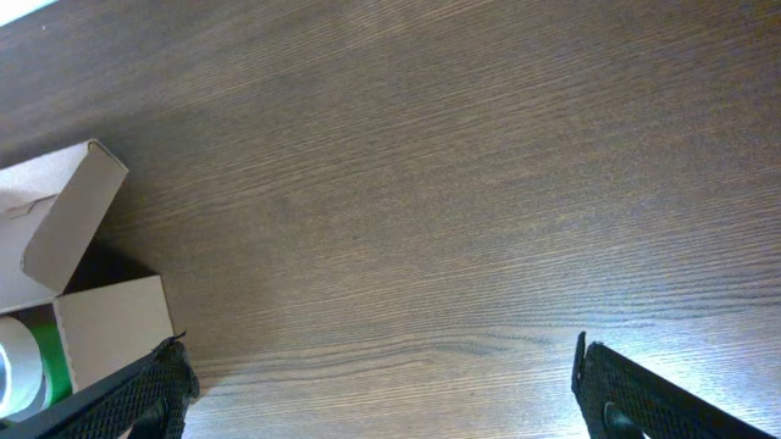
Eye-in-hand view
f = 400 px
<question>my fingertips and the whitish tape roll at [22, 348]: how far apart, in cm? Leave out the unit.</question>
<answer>40.9</answer>
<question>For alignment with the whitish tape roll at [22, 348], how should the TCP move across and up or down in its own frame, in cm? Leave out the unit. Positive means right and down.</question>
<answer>[-31.8, 17.4]</answer>
